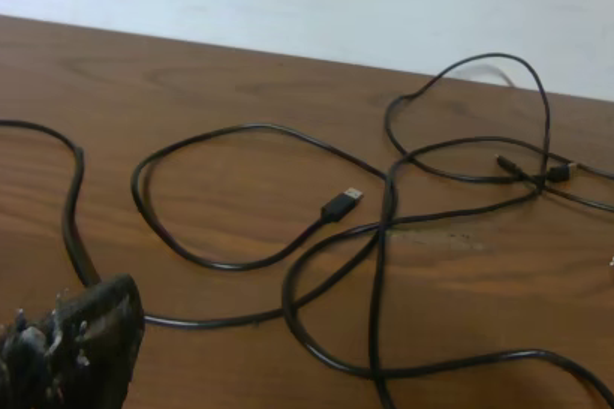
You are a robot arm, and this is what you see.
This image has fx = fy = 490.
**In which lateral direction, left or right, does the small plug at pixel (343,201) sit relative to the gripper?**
left

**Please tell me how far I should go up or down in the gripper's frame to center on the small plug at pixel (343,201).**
12.3 cm down

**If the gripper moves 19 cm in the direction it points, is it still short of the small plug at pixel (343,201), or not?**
yes

